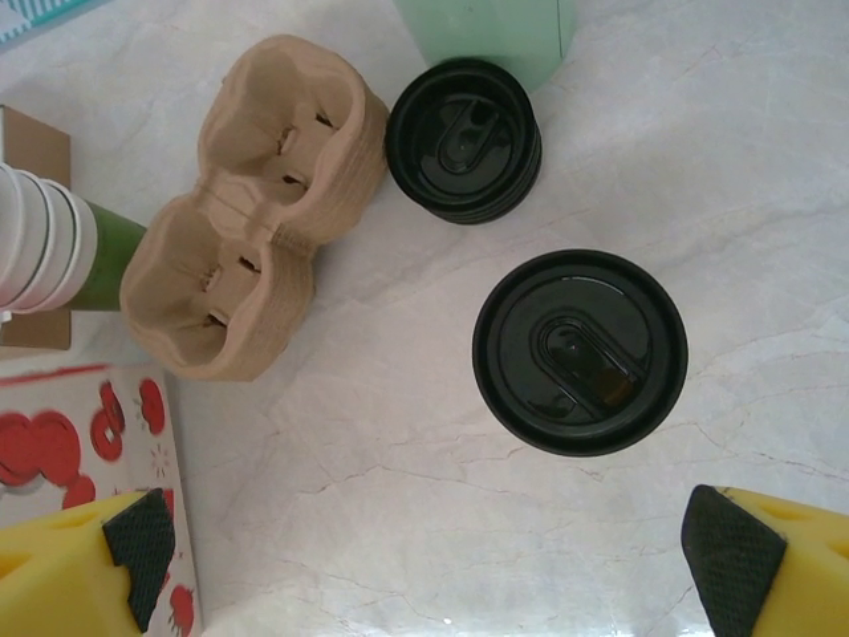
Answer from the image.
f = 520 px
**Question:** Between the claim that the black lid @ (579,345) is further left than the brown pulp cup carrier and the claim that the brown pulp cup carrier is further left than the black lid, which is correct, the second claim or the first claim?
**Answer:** The second claim.

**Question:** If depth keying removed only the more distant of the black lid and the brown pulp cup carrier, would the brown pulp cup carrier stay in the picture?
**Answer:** No.

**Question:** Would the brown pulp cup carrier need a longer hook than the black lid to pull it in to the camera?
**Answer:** Yes.

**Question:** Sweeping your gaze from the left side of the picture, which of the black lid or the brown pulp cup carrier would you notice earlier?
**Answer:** The brown pulp cup carrier.

